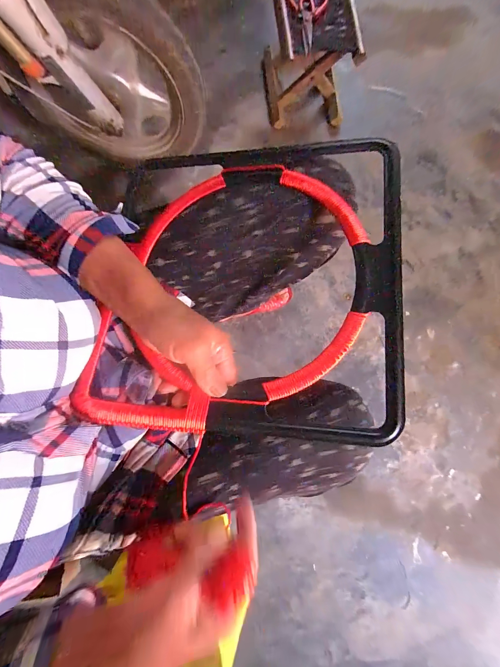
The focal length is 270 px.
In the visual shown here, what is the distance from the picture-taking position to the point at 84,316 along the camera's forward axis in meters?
0.254

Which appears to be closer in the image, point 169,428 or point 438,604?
point 169,428

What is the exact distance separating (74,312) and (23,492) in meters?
0.144

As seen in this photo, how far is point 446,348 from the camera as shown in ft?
2.724

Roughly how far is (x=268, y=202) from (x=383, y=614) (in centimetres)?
98.6

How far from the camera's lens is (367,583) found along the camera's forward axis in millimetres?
698

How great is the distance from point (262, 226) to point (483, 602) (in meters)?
1.034

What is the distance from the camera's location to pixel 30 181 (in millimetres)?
260

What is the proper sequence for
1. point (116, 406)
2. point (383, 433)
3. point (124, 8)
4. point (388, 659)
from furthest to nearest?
point (388, 659), point (124, 8), point (116, 406), point (383, 433)

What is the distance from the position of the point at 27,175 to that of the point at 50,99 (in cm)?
50.7

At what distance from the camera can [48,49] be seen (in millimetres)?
464

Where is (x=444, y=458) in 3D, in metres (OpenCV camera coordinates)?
(0.540, 0.345, 0.744)

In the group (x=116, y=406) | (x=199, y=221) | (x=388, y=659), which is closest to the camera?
(x=116, y=406)

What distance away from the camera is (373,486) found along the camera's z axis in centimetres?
74.4

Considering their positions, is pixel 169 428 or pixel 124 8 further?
pixel 124 8

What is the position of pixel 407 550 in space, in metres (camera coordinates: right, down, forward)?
(0.415, 0.574, 0.709)

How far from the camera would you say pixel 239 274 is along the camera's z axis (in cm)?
35.5

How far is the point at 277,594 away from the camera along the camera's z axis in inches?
27.16

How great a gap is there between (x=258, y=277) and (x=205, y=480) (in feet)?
0.849

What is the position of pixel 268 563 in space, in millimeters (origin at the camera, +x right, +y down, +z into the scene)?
(49, 602, 702)

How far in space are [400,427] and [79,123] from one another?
87.0 cm

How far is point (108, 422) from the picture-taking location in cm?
26.9
